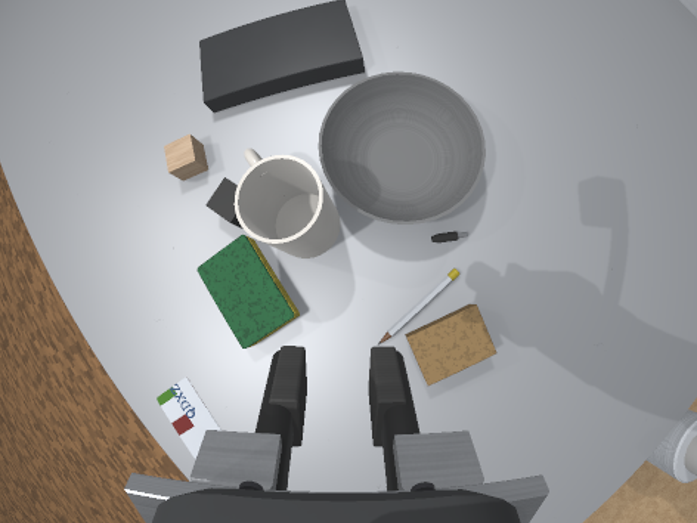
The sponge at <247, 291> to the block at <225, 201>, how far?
About 9.3 cm.
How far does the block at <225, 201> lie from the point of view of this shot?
About 37.3 cm.
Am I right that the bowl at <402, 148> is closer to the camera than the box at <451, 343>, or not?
No.
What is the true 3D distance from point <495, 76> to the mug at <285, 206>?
About 28.4 cm.
